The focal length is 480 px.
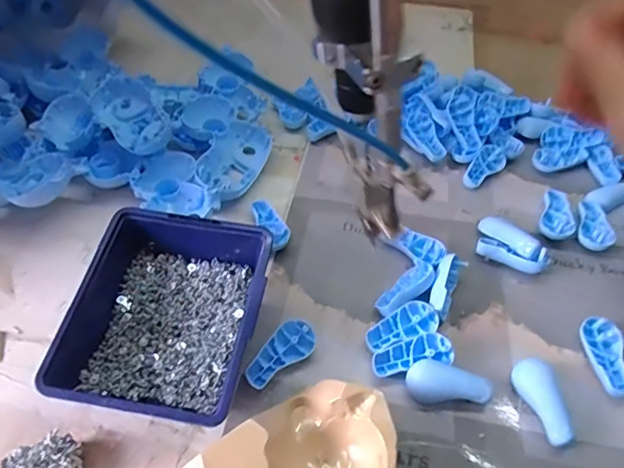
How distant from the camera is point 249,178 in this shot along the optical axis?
0.558 meters

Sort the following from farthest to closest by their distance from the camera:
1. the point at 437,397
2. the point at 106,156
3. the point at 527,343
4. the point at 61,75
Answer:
1. the point at 61,75
2. the point at 106,156
3. the point at 527,343
4. the point at 437,397

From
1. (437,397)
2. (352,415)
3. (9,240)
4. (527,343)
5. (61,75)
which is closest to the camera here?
(352,415)

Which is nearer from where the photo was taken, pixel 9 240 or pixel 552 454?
pixel 552 454

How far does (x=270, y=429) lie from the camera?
0.337 m

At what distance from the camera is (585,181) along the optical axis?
564 mm

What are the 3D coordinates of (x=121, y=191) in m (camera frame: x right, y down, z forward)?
(-0.216, -0.048, 0.541)

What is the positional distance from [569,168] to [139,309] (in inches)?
19.78

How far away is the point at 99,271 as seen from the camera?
402mm

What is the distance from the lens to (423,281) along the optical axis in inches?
17.80

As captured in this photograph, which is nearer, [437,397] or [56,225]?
[437,397]

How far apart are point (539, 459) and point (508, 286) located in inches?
6.42

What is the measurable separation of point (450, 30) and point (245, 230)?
1.934 ft

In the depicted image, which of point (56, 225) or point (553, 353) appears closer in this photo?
point (553, 353)

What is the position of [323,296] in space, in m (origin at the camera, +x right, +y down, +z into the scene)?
(0.011, 0.061, 0.465)

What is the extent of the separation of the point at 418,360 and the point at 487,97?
37.6 centimetres

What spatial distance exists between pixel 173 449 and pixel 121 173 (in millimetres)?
301

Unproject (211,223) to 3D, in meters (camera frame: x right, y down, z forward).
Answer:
(-0.089, -0.009, 0.421)

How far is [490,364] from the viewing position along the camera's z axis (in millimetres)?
420

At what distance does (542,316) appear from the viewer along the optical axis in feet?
1.478

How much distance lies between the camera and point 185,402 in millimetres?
382

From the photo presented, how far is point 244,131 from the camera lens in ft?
1.934

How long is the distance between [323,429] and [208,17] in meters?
0.805
